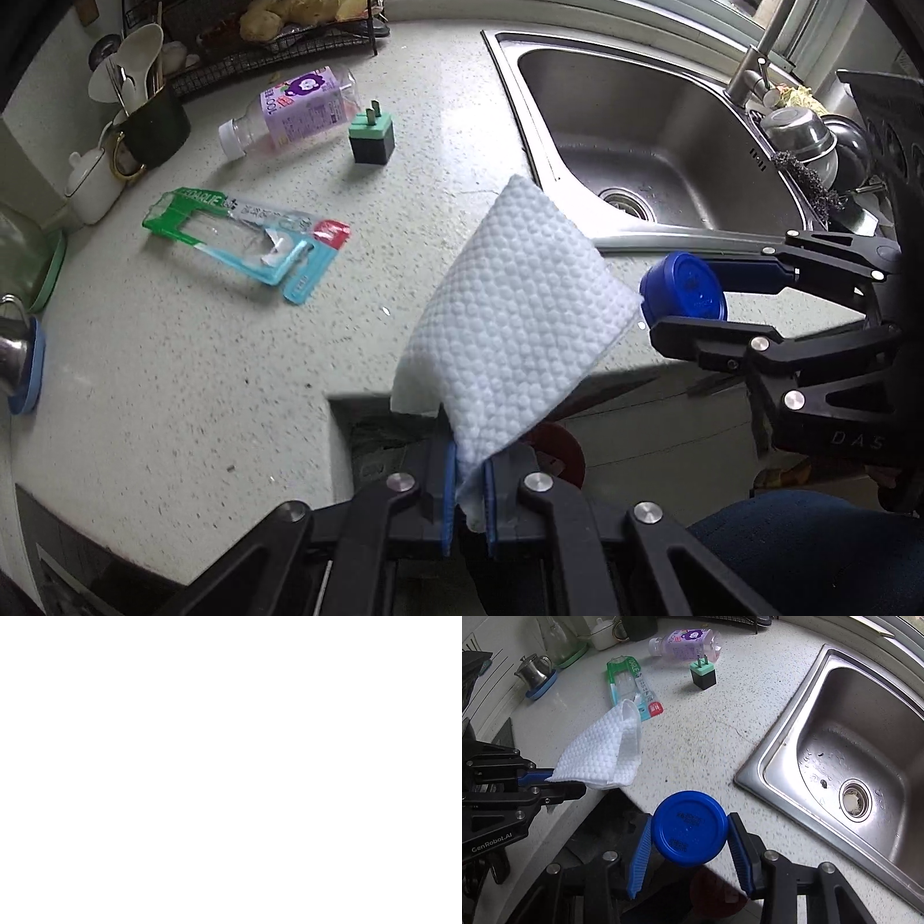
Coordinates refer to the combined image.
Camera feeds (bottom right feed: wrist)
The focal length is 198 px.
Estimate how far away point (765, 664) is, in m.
0.297
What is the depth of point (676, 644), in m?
0.293
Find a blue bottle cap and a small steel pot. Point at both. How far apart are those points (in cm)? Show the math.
Blue bottle cap: pixel (690, 827), depth ~ 10.7 cm
Small steel pot: pixel (535, 671), depth ~ 38.6 cm
Gap in the image plane ~ 53.7 cm
Depth gap = 38.6 - 10.7 = 27.9 cm
Distance = sqrt(gap in the image plane**2 + depth gap**2) = sqrt(53.7**2 + 27.9**2) = 60.5 cm
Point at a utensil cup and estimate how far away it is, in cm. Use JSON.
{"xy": [639, 624], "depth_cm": 39.8}
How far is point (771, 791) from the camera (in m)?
0.193
